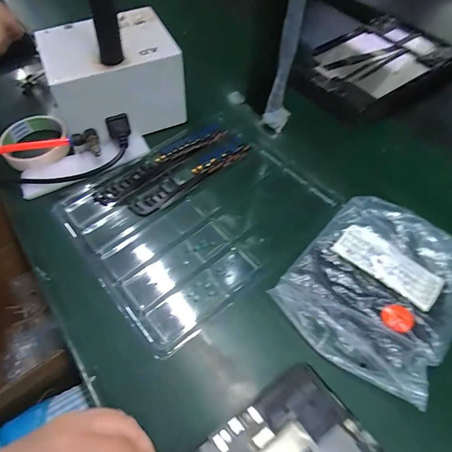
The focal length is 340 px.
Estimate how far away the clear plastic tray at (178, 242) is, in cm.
38.9
